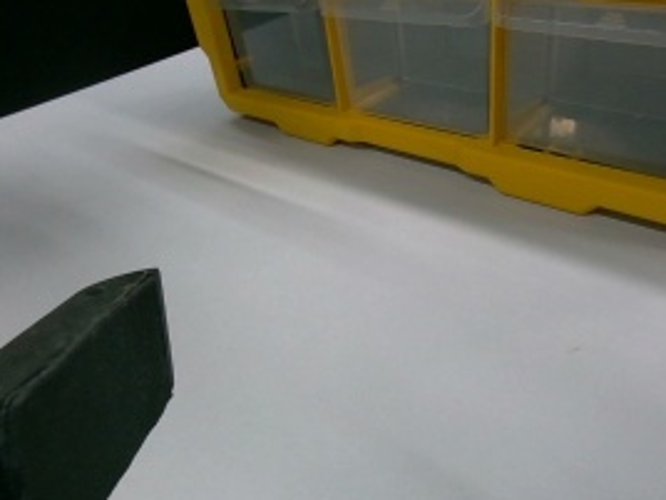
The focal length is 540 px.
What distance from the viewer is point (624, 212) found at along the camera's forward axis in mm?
272

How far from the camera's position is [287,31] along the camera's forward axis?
388 mm

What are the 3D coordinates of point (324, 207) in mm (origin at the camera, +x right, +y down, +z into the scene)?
(-4, -25, 328)

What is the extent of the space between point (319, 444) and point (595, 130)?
0.665 feet

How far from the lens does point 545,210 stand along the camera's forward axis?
287 mm

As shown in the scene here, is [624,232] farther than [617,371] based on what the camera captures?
Yes

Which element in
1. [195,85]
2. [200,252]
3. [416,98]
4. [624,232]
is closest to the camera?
[624,232]

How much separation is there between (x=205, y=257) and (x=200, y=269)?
0.012 metres

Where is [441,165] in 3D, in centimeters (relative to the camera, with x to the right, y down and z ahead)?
(7.1, -5.5, 34.6)

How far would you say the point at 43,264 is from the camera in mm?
329

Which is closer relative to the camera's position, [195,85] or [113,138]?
[113,138]

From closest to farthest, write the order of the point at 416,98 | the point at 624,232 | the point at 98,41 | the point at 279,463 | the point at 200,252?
the point at 279,463 → the point at 624,232 → the point at 200,252 → the point at 416,98 → the point at 98,41

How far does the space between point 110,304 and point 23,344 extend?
0.041ft

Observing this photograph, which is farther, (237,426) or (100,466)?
(237,426)

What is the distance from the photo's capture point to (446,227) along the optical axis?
0.953 feet

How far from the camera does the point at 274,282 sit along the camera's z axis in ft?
0.910

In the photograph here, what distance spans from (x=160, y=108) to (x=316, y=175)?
0.784ft

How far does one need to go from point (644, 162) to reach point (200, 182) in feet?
0.908

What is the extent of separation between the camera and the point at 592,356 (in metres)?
0.202

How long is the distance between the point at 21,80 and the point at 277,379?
0.960 m

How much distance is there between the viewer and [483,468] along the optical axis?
174mm

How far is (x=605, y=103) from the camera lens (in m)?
0.254

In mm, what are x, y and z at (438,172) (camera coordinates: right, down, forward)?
(68, -49, 338)
